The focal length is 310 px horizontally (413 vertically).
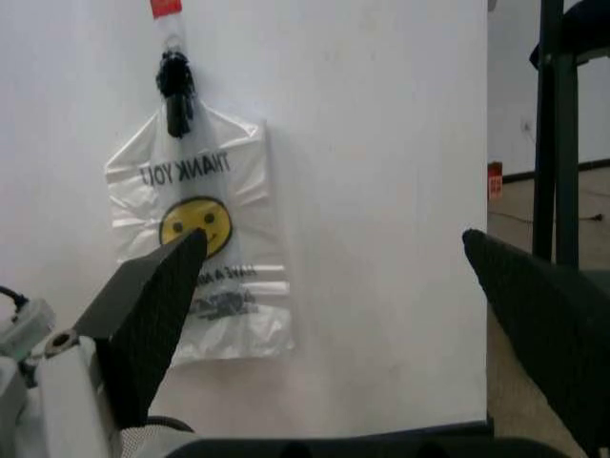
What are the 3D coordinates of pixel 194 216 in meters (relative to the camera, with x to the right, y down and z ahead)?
(-0.187, -0.021, 0.544)

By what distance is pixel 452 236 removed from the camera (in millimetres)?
575

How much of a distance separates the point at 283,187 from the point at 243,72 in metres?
0.169

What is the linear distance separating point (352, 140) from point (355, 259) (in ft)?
0.544

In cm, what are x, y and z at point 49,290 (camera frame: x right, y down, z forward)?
(-51.4, 8.9, 62.3)

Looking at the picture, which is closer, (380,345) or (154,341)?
(154,341)

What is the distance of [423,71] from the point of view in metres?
0.537

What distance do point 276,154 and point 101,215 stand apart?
14.26 inches

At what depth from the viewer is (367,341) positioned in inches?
23.98

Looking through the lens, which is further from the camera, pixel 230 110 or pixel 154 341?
pixel 230 110

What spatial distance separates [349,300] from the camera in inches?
23.65

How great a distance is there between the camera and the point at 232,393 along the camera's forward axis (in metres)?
0.662

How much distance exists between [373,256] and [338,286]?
79 millimetres

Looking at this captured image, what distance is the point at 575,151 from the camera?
75.3 cm

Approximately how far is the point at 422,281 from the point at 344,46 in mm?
356

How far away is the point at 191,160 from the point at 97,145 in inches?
8.04

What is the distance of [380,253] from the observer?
587 millimetres

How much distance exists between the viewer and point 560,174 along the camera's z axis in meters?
0.763

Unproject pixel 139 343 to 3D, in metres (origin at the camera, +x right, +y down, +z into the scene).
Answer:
(-0.041, 0.021, 0.077)

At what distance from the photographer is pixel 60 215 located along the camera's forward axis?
607 millimetres
